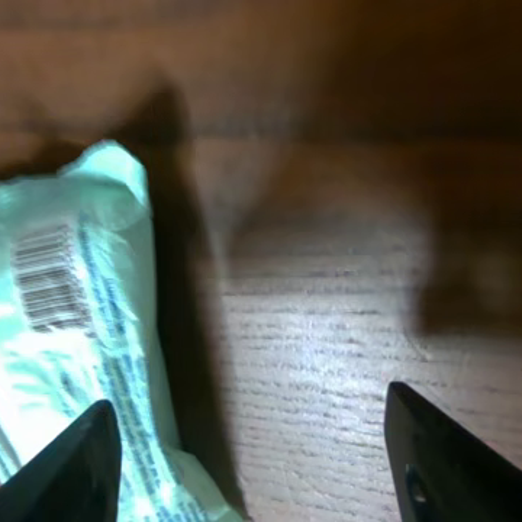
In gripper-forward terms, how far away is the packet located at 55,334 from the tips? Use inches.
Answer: 0.4 in
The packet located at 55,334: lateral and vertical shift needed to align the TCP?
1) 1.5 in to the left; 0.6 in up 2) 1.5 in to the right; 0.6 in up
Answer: 1
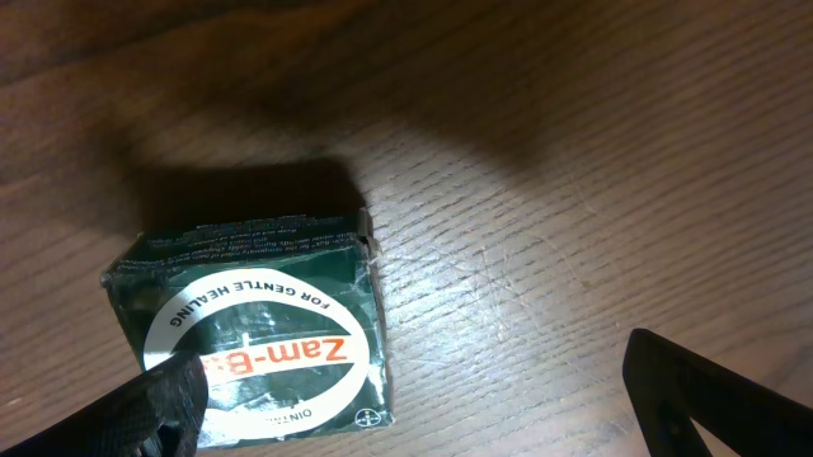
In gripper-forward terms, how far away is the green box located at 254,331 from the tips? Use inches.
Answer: 0.4 in
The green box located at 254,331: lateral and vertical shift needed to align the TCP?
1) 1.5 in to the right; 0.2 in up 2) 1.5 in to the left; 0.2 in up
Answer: 2
